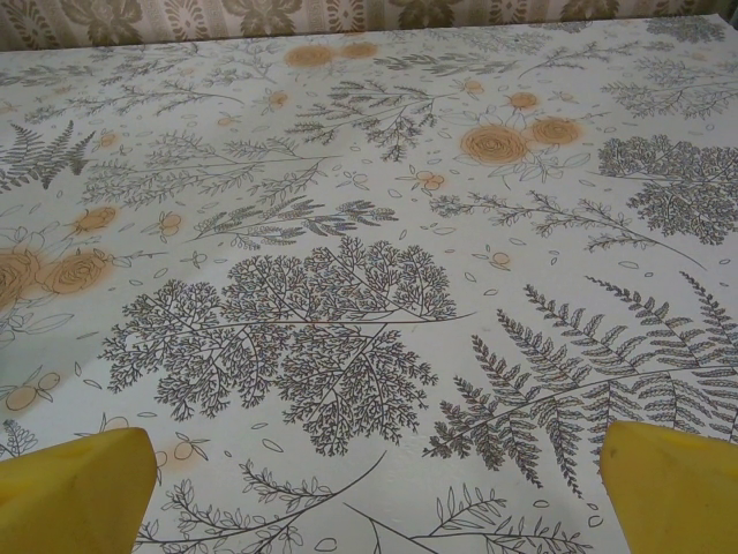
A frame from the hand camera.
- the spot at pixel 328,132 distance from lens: 292 millimetres
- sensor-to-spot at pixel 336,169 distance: 266 millimetres
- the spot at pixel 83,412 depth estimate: 176 millimetres
